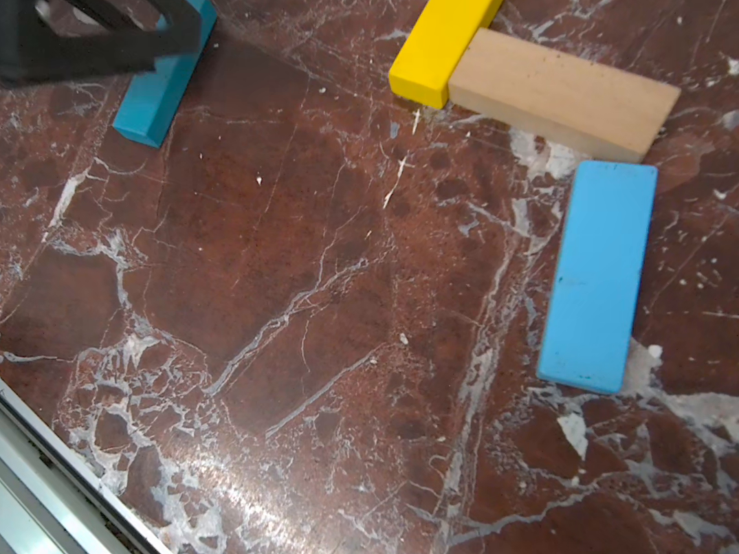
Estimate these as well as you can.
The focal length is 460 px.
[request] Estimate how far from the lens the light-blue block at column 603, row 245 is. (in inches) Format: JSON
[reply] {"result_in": 7.3}
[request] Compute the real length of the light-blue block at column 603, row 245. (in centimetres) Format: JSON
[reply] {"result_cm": 8.8}
